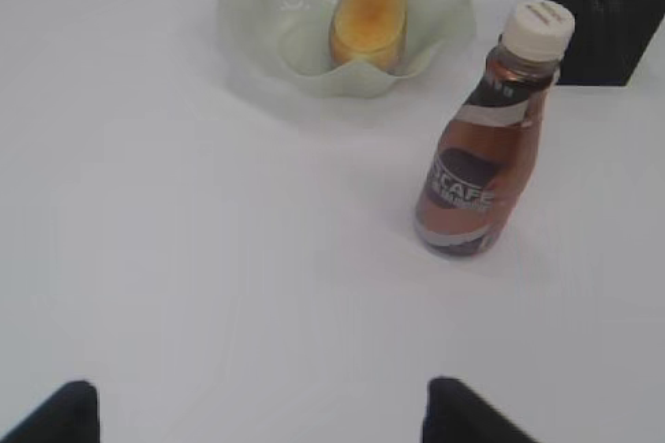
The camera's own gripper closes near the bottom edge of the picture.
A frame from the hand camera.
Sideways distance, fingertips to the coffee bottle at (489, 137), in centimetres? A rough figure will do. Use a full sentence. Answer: With respect to the gripper tips, the lateral displacement of the coffee bottle at (489, 137) is 13 cm to the right.
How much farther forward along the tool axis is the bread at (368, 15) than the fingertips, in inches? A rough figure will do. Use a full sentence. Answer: Depth-wise, along the approach, the bread at (368, 15) lies in front of the fingers by 17 in.
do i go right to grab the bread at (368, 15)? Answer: Yes
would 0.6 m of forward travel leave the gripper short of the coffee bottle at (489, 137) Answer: No
